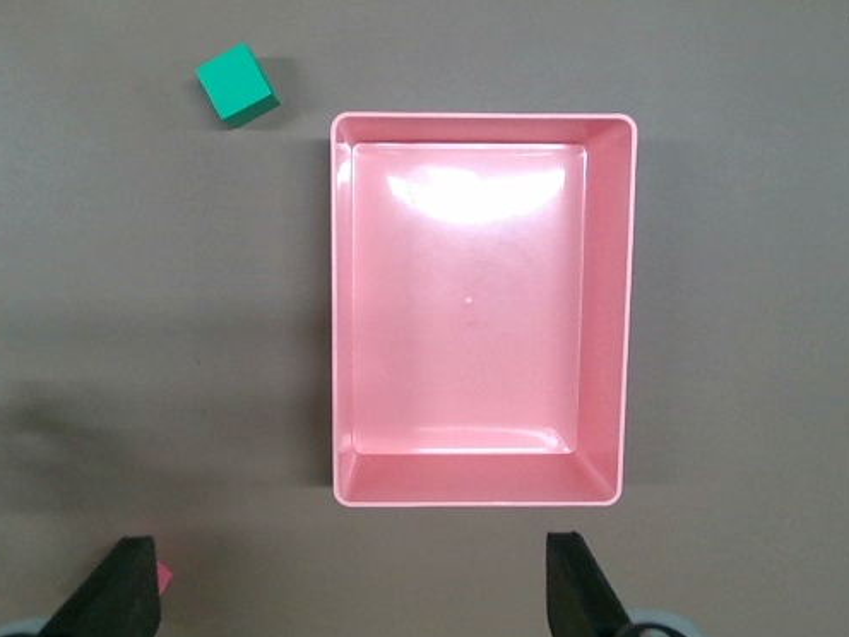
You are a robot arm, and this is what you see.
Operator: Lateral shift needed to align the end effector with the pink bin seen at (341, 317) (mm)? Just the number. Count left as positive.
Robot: 31
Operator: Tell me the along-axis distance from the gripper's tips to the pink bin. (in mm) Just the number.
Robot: 397
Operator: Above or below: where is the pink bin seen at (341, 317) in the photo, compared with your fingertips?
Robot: above
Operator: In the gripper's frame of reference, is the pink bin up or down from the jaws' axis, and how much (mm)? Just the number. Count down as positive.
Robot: -1
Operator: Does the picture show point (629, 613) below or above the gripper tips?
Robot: below
